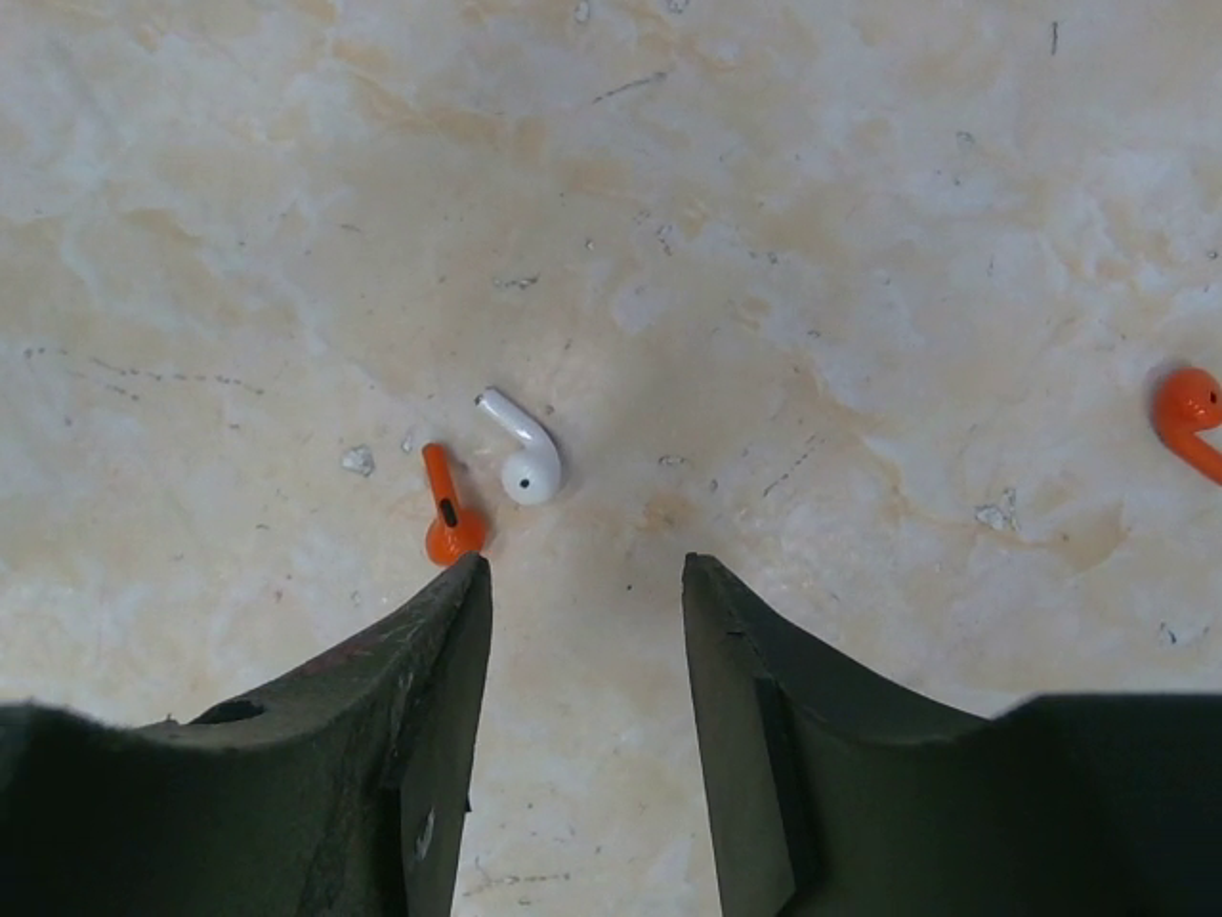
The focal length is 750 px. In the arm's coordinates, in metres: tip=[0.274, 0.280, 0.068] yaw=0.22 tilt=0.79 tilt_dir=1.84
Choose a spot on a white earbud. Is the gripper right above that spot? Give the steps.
White earbud: pixel (531, 476)
Spot straight below the gripper: (604, 523)
Gap right in the picture: about -0.019 m
Gap up in the picture: about 0.012 m
Picture right, in the arm's axes = (cos(yaw), sin(yaw)) = (cos(0.22), sin(0.22)) = (0.976, 0.218)
Picture up, in the arm's axes = (-sin(yaw), cos(yaw)) = (-0.218, 0.976)
Move = gap right * picture right + gap up * picture up = -0.019 * (0.976, 0.218) + 0.012 * (-0.218, 0.976) = (-0.021, 0.008) m
Goal = tip + move = (0.274, 0.280) + (-0.021, 0.008) = (0.253, 0.288) m
Distance to move = sqrt((-0.021)^2 + 0.008^2) = 0.022 m
Lined up (within 0.02 m)? 0.022 >= 0.02, so no
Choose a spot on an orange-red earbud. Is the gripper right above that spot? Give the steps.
Orange-red earbud: pixel (1190, 392)
Spot straight below the gripper: (604, 523)
Gap right in the picture: about 0.144 m
Gap up in the picture: about 0.035 m
Picture right, in the arm's axes = (cos(yaw), sin(yaw)) = (cos(0.22), sin(0.22)) = (0.976, 0.218)
Picture up, in the arm's axes = (-sin(yaw), cos(yaw)) = (-0.218, 0.976)
Move = gap right * picture right + gap up * picture up = 0.144 * (0.976, 0.218) + 0.035 * (-0.218, 0.976) = (0.133, 0.066) m
Goal = tip + move = (0.274, 0.280) + (0.133, 0.066) = (0.407, 0.346) m
Distance to move = sqrt(0.133^2 + 0.066^2) = 0.148 m
Lined up (within 0.02 m)? 0.148 >= 0.02, so no
